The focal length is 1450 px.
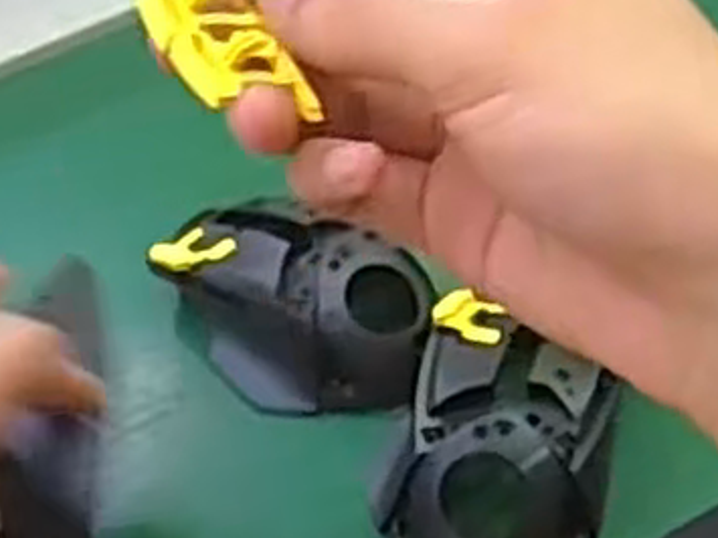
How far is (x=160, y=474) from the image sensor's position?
483 millimetres

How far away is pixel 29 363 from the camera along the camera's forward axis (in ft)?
1.15

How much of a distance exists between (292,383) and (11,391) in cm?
16.2

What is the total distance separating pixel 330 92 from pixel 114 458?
201 mm

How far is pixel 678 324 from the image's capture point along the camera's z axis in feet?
0.89

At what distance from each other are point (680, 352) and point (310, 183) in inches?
3.42

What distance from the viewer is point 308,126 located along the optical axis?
311 millimetres

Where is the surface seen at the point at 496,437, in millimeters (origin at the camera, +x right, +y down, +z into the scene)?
(41, 50, 425)

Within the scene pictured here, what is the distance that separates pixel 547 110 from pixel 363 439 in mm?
241

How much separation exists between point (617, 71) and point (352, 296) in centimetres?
23.2

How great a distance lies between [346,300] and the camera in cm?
48.5

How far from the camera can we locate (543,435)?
42.7cm

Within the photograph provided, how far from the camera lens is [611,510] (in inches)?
17.03

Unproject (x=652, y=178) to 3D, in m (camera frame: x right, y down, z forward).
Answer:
(0.053, -0.016, 0.259)

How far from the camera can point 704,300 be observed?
26.6 centimetres

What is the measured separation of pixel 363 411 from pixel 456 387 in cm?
5.6

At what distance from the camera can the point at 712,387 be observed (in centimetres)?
27.2

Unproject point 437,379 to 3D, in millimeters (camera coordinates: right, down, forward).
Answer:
(25, 34, 451)
